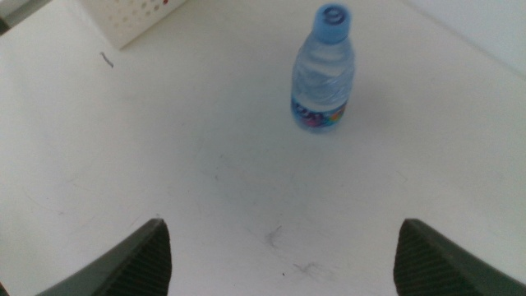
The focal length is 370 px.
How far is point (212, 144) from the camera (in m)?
0.447
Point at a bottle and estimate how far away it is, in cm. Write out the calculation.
Location: (324, 66)
Opposite edges: (294, 66), (353, 70)
Size in pixels = sqrt((353 - 294)^2 + (70 - 66)^2) = 59 px
True size ≈ 5.7 cm
Distance from the camera = focal length * true size / size in pixels = 370 * 5.7 / 59 = 35.7 cm
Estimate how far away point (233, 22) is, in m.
0.517
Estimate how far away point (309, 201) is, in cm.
41.4
